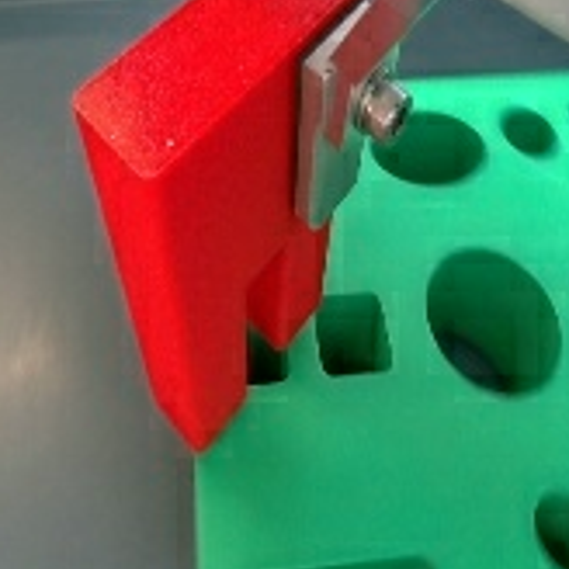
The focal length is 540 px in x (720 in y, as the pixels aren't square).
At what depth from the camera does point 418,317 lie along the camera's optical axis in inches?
8.63

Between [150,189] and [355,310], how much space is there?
140mm

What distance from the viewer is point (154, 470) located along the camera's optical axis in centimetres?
23.3

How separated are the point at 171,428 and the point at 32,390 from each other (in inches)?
2.64

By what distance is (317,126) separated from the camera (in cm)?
11.7

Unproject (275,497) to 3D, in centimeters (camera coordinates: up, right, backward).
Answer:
(-5.3, -0.3, -18.3)

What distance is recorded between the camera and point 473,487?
19.0cm

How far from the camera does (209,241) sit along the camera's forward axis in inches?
4.79

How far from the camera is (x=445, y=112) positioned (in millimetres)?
275

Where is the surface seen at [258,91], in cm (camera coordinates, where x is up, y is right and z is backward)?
(2.9, -0.5, -10.9)

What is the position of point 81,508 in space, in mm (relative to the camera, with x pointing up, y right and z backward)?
(-70, -85, -223)

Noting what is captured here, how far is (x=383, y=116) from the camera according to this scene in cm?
11.2

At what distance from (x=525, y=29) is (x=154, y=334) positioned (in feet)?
1.203

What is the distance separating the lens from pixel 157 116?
105mm

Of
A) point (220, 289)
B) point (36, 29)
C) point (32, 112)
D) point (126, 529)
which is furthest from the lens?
point (36, 29)

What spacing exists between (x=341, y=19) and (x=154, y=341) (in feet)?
0.251

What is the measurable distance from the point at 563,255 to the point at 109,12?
1.027 ft

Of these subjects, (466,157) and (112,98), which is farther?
(466,157)

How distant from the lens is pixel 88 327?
26.2cm

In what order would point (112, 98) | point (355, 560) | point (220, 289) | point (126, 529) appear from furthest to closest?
point (126, 529) > point (355, 560) > point (220, 289) > point (112, 98)

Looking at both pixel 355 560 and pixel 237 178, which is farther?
pixel 355 560

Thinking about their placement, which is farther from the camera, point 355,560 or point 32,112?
point 32,112

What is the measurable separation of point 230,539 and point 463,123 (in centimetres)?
19.0
